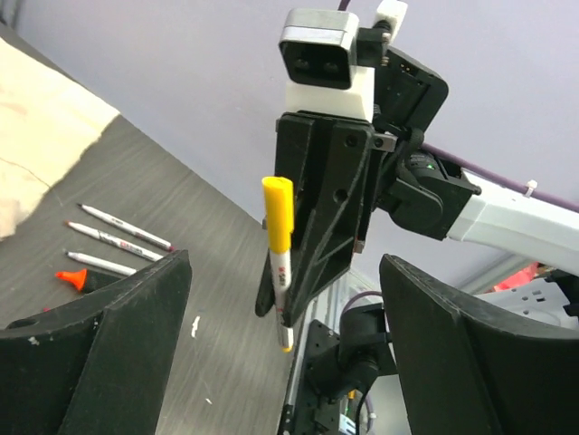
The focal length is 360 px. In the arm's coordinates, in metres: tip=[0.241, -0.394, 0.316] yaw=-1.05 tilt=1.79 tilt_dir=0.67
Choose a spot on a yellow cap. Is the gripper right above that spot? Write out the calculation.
Yellow cap: pixel (278, 188)
Where the gripper would land: below the picture
Gap right in the picture ~ -0.015 m
Gap up in the picture ~ 0.022 m
Picture right, in the arm's axes = (cos(yaw), sin(yaw)) = (cos(-1.05), sin(-1.05)) = (0.498, -0.867)
Picture up, in the arm's axes = (-sin(yaw), cos(yaw)) = (0.867, 0.498)
Move = gap right * picture right + gap up * picture up = -0.015 * (0.498, -0.867) + 0.022 * (0.867, 0.498) = (0.012, 0.024) m
Goal = tip + move = (0.241, -0.394) + (0.012, 0.024) = (0.253, -0.370) m
Distance to move = sqrt(0.012**2 + 0.024**2) = 0.027 m
Lined up (within 0.02 m)? 0.027 >= 0.02, so no
